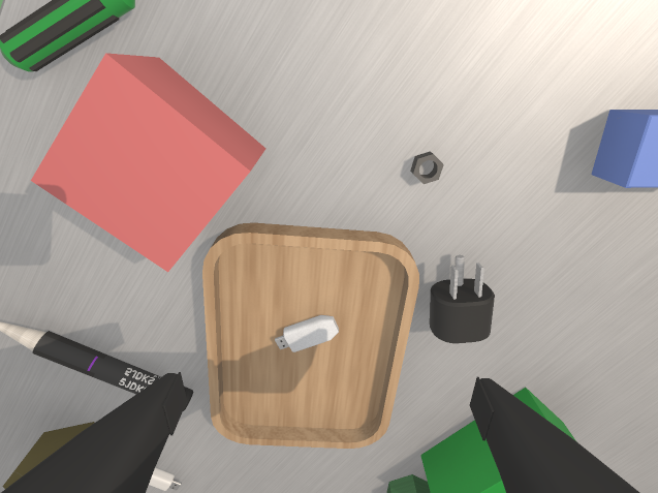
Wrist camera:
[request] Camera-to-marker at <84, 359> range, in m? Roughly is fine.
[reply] 0.22
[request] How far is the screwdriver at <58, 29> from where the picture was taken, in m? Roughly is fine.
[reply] 0.15
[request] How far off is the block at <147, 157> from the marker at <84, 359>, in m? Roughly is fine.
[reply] 0.14
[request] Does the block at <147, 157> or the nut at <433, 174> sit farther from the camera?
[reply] nut
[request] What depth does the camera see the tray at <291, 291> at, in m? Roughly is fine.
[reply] 0.21
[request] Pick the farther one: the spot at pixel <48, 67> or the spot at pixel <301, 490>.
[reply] spot at pixel <301, 490>
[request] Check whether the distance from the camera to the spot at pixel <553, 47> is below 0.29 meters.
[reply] yes
